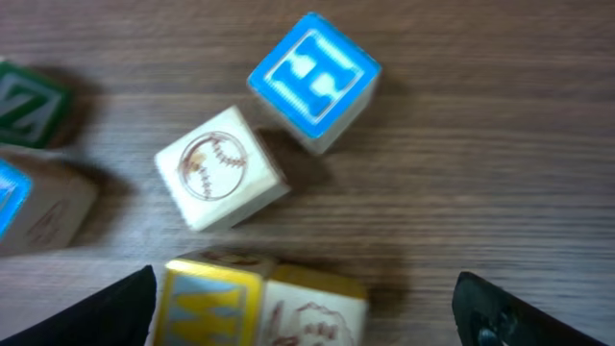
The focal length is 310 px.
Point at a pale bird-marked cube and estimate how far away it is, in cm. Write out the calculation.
Position in the image: (312, 80)
Opposite edges: (281, 118), (352, 42)
Apparent size = √((352 - 281)² + (118 - 42)²) = 104 px
Real size ≈ 3.3 cm
Depth = focal length × real size / apparent size = 310 × 3.3 / 104 = 9.8 cm
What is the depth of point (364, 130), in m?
0.125
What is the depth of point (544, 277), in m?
0.113
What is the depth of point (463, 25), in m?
0.127
